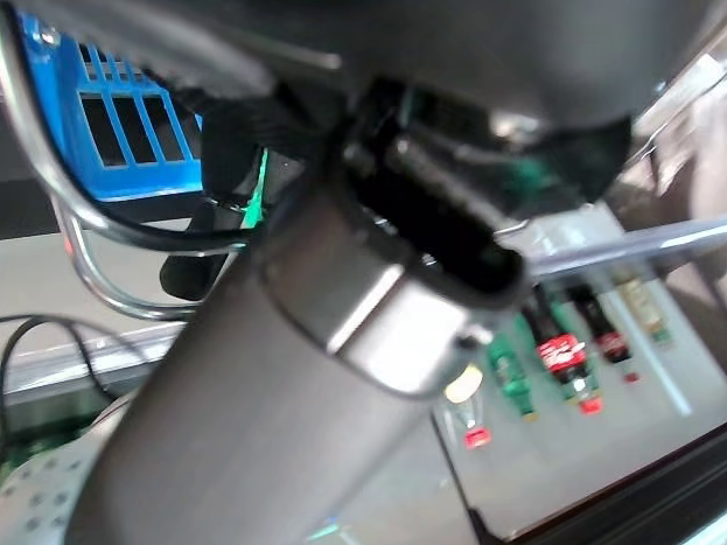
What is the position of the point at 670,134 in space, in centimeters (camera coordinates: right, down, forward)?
(94.6, -42.4, 110.0)

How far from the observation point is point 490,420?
0.730 meters

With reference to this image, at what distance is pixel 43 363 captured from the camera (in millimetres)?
379

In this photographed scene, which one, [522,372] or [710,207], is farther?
[710,207]

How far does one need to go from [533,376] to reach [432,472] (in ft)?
1.069

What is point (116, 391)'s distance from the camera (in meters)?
0.443

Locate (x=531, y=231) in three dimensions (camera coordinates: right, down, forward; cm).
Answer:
(47.7, -11.4, 101.2)

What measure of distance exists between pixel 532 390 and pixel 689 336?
548mm

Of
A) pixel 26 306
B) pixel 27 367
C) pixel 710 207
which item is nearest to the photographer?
pixel 27 367

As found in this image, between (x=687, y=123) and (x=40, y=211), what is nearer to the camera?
(x=40, y=211)

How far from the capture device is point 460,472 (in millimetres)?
670

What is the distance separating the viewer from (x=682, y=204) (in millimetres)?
1103

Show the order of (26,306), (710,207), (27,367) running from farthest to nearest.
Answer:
1. (710,207)
2. (26,306)
3. (27,367)

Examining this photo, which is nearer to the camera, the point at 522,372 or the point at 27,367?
the point at 27,367

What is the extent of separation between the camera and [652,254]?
0.716 meters

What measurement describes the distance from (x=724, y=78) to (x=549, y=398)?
3.336 ft

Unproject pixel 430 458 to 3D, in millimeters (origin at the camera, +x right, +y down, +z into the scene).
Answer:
(130, 366, 673)

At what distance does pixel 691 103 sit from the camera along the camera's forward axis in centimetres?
103.7

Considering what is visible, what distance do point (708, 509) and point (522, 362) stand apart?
38.4cm

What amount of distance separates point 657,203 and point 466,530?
118.3 centimetres

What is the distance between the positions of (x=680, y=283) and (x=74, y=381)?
1613 mm

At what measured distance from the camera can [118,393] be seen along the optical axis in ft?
1.488

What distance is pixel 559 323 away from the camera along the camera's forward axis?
23.15 inches
